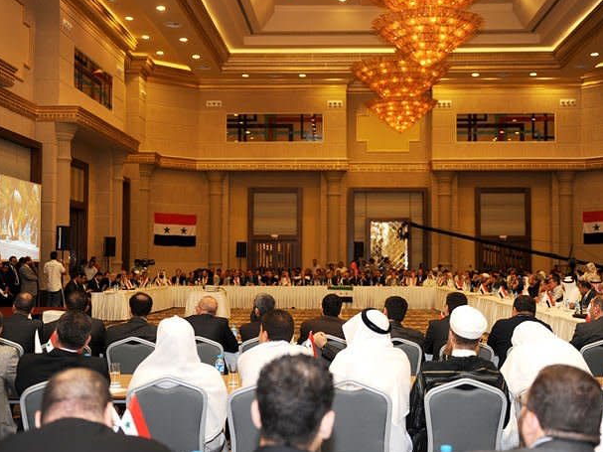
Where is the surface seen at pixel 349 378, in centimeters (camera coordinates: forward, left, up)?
(378, -24, -77)

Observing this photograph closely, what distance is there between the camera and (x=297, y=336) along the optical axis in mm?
12911

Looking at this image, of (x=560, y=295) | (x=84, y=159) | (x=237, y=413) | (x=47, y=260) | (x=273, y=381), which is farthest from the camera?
(x=84, y=159)

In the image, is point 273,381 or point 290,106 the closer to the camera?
point 273,381

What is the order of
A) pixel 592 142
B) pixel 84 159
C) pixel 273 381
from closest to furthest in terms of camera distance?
pixel 273 381 → pixel 84 159 → pixel 592 142

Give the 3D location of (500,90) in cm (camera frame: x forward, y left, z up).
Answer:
(2449, -648, 441)

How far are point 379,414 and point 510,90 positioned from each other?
22474 millimetres

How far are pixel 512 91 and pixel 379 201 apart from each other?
558cm

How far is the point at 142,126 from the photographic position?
23.0 m

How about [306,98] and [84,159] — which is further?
[306,98]

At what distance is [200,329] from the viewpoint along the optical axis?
6.42 meters

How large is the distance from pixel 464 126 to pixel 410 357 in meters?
19.4

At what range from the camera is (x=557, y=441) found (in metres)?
2.03

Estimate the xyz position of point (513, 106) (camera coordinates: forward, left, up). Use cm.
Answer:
(2445, -690, 389)

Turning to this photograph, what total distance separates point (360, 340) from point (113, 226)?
17.1 meters

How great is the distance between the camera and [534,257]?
79.9 ft

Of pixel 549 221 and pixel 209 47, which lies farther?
pixel 549 221

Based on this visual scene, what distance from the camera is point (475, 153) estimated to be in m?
24.1

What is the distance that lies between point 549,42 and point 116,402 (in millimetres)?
19711

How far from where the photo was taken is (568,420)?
2.05m

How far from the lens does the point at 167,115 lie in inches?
946

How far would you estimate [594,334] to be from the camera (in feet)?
20.3

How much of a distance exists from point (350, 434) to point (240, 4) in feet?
55.9
